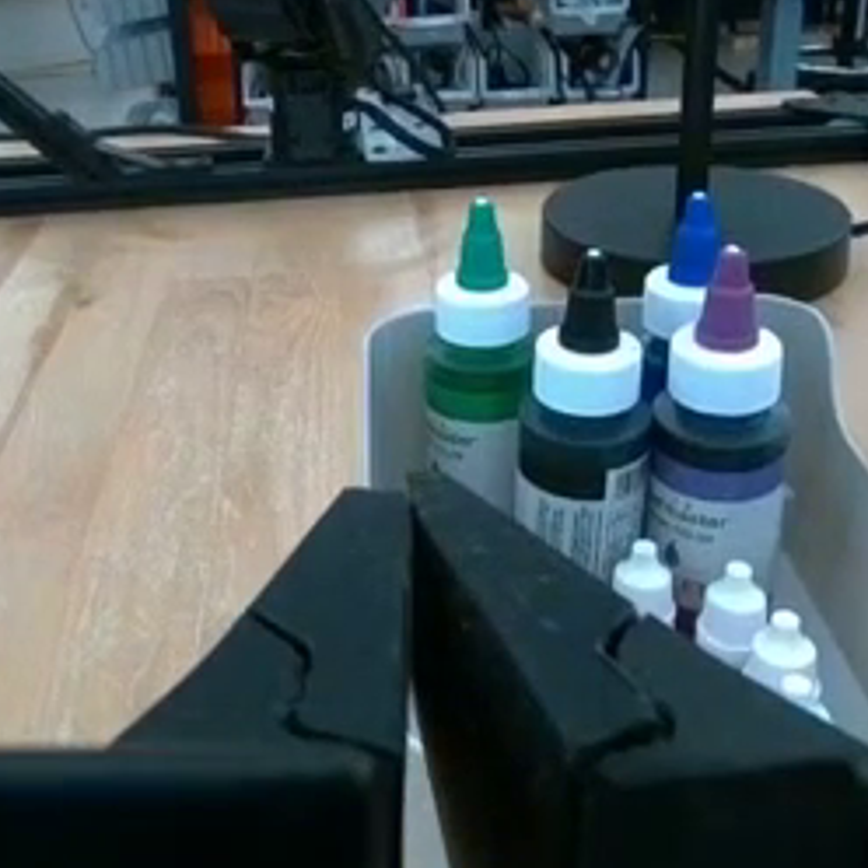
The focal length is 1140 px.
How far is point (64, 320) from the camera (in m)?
0.575
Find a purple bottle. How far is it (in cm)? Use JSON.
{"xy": [719, 418], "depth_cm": 28.5}
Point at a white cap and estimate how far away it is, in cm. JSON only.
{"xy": [733, 610], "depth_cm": 28.1}
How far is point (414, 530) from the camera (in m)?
0.092
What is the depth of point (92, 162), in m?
0.718
